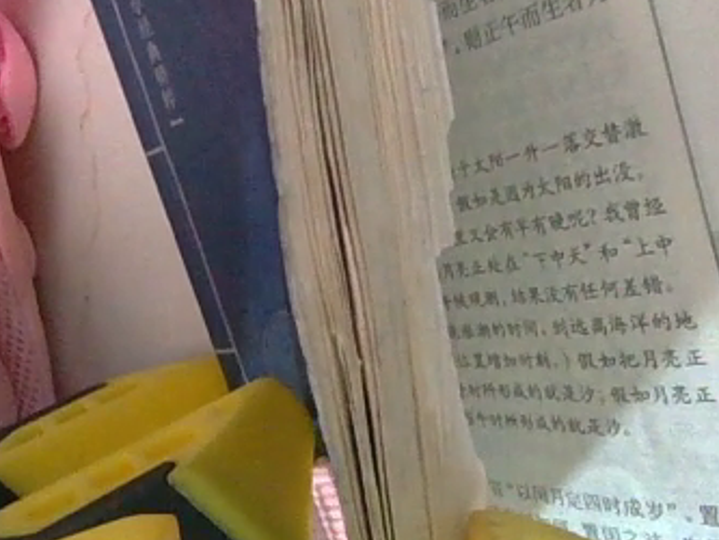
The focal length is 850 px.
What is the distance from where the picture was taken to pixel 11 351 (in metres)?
0.230

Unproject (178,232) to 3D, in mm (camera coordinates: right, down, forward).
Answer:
(-42, -9, 196)

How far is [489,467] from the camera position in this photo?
0.167 meters

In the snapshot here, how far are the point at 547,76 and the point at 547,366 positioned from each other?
0.050 meters

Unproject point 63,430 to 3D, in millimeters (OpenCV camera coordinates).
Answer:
(-65, 35, 183)

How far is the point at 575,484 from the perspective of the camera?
0.155 metres

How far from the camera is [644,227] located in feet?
0.429

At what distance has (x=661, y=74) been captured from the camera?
12.2 cm

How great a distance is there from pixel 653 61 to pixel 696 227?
0.025 m

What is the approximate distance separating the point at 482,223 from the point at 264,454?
0.184 feet

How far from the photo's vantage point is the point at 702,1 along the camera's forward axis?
11.5cm

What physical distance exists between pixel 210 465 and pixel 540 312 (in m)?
0.061

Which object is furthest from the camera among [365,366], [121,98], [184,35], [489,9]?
[121,98]

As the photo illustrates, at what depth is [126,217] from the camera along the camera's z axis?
0.711ft

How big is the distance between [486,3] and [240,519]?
92mm

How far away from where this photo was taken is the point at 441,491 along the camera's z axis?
89 millimetres

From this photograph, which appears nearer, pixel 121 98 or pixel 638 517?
pixel 638 517

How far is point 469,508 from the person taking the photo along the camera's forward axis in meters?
0.092

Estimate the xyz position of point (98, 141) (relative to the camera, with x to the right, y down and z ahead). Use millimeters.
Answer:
(-67, -33, 214)

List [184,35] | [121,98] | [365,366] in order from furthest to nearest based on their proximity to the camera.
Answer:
[121,98]
[184,35]
[365,366]

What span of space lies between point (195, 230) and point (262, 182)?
0.093 feet

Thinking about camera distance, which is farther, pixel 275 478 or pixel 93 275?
pixel 93 275

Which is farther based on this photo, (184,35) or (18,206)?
(18,206)
